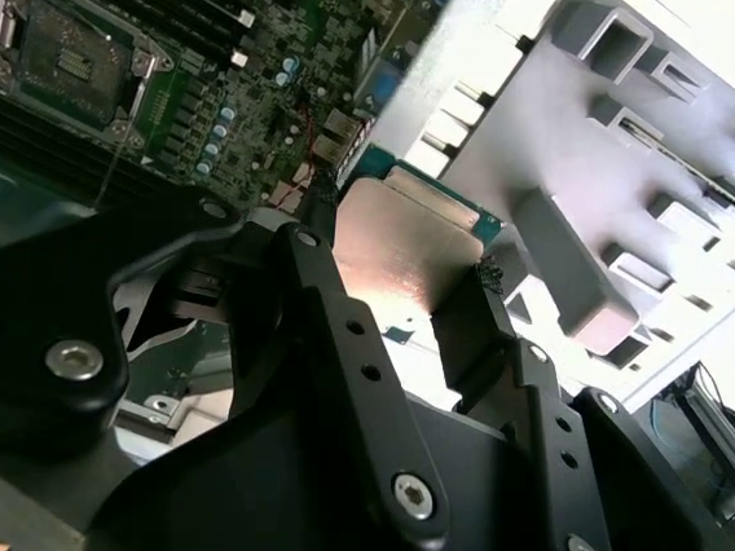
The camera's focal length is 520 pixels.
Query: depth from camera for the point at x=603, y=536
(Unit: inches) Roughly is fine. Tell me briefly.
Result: 3 in, roughly.
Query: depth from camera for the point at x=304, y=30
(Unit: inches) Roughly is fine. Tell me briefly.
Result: 12 in, roughly.
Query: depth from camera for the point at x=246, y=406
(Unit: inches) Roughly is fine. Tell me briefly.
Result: 4 in, roughly.
